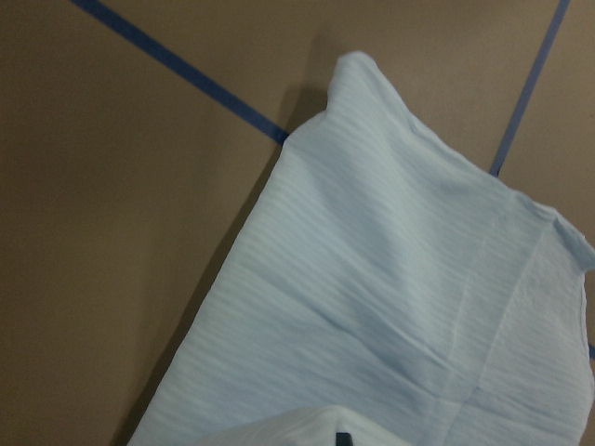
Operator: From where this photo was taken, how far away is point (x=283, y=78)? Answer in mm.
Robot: From where the picture was taken, point (x=283, y=78) is about 291 millimetres away.
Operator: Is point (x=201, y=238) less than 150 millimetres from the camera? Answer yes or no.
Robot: no
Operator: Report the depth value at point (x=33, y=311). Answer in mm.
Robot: From the lens, point (x=33, y=311) is about 234 millimetres away.
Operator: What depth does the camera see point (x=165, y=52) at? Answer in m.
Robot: Along the camera's viewing axis, point (x=165, y=52) is 0.266 metres out.
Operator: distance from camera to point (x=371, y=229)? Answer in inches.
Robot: Point (x=371, y=229) is at a depth of 11.5 inches.
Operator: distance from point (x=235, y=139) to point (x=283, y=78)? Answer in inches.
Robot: The distance of point (x=235, y=139) from point (x=283, y=78) is about 2.2 inches.
